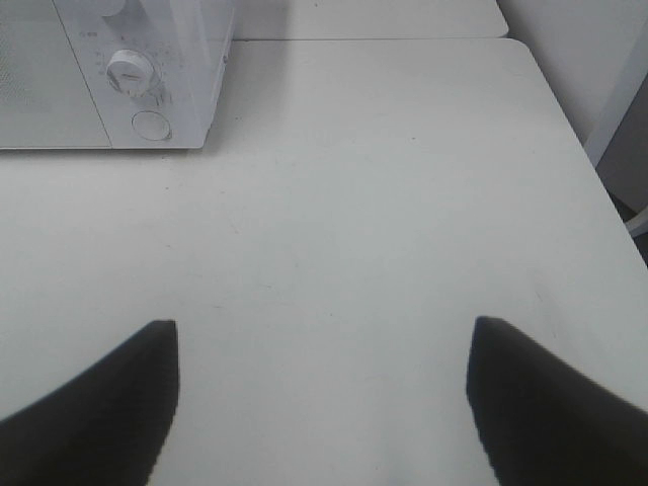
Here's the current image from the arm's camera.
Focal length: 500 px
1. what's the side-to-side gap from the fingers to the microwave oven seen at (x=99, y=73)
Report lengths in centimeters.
19.2 to the left
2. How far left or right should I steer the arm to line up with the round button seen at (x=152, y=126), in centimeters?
15.9 to the left
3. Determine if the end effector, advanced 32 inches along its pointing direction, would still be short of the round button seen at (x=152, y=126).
no
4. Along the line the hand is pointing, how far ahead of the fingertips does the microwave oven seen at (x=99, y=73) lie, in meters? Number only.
0.376
